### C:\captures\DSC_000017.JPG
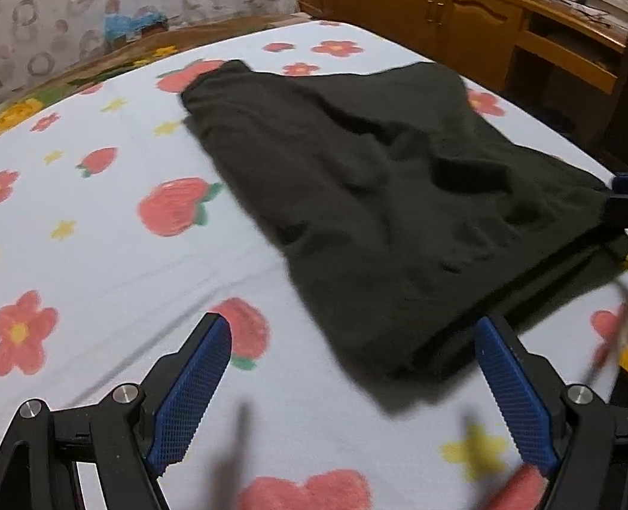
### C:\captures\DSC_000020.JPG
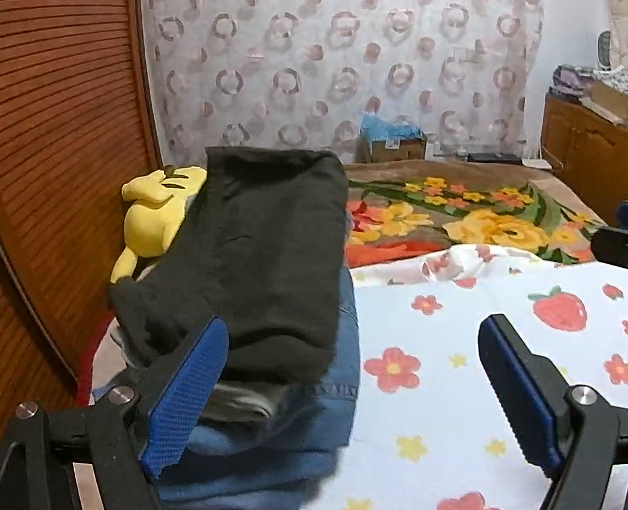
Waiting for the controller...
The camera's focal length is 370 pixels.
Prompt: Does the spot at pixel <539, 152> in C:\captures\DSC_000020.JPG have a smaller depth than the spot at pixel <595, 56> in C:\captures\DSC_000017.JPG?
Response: No.

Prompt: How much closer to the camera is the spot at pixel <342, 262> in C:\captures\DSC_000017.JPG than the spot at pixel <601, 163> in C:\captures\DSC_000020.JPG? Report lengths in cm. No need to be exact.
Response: 121

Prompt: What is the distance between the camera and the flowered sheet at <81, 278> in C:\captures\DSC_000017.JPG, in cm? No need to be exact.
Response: 18

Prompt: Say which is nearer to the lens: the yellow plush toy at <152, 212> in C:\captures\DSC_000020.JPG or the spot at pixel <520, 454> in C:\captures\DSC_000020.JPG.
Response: spot at pixel <520, 454> in C:\captures\DSC_000020.JPG

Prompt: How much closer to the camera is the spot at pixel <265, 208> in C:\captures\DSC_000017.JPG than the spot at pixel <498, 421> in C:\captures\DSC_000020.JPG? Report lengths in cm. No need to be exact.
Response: 7

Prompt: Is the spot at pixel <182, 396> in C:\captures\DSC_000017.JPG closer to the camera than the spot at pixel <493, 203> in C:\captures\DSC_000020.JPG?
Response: Yes.

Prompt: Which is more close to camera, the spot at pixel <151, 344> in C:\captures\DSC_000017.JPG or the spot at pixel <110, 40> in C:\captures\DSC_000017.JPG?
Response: spot at pixel <151, 344> in C:\captures\DSC_000017.JPG

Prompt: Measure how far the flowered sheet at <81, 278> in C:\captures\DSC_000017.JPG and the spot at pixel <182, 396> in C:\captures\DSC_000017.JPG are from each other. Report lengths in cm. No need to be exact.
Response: 14

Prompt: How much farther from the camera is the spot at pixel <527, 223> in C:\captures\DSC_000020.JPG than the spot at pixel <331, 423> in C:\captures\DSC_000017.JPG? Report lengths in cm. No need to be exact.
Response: 87

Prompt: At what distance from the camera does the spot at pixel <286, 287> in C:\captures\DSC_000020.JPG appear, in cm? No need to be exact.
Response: 21

